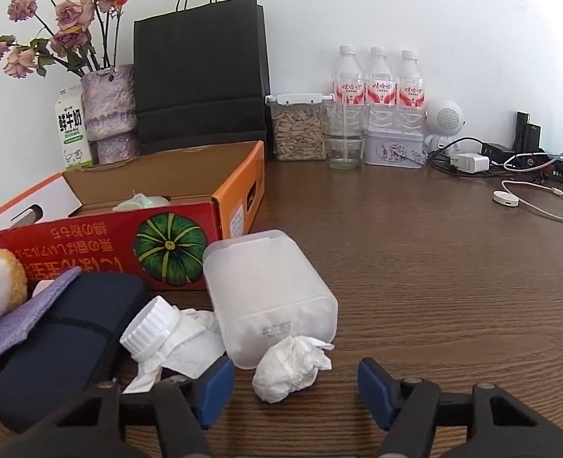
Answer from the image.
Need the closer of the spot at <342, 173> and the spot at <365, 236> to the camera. the spot at <365, 236>
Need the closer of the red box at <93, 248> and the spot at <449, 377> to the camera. the spot at <449, 377>
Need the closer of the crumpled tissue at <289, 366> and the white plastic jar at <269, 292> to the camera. the crumpled tissue
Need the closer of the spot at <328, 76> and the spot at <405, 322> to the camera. the spot at <405, 322>
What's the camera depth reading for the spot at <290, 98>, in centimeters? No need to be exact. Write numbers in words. fifty-six centimetres
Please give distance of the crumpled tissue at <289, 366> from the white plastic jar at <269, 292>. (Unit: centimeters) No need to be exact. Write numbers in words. four centimetres
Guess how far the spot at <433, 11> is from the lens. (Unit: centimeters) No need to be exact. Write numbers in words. fifty-five centimetres
